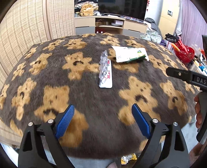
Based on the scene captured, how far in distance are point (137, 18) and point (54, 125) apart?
205.3 cm

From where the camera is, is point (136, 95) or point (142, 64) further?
point (142, 64)

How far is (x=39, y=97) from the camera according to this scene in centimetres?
14.4

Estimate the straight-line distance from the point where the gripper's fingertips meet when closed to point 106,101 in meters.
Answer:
0.024

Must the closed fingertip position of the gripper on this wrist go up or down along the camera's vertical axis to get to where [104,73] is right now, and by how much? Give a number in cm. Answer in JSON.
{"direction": "up", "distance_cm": 5.7}

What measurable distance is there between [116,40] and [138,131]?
1.255 ft

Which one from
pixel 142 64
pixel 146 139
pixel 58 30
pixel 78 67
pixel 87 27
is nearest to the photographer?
pixel 146 139

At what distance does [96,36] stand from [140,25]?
1.305m

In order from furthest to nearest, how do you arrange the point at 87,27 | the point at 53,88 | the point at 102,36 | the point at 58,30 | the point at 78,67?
the point at 87,27 → the point at 58,30 → the point at 102,36 → the point at 78,67 → the point at 53,88

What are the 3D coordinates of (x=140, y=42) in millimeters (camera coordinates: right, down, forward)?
(214, -232, 380)

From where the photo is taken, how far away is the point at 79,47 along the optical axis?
0.288 metres

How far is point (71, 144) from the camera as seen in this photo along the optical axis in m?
0.097

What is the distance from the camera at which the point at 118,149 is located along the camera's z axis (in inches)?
3.88

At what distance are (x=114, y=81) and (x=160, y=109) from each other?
0.132 meters

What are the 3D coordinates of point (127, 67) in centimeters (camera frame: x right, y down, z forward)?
(7.0, -4.8, 22.5)

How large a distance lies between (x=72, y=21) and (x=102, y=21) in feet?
2.376

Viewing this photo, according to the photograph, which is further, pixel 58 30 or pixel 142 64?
pixel 58 30

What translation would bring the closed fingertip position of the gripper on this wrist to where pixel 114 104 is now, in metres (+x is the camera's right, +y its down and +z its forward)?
(0.022, 0.007, 0.020)

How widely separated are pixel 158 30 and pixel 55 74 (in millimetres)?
2074

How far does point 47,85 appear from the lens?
16.5 cm

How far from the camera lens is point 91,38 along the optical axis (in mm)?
361

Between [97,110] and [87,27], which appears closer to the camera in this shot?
[97,110]

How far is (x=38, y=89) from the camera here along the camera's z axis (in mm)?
155

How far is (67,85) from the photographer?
0.561ft

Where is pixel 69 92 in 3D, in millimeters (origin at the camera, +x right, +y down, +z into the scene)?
(-74, 20, 160)

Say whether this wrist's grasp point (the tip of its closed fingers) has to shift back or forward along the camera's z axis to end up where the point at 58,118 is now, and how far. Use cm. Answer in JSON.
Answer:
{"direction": "back", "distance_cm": 5.4}

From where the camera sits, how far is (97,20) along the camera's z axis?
1104mm
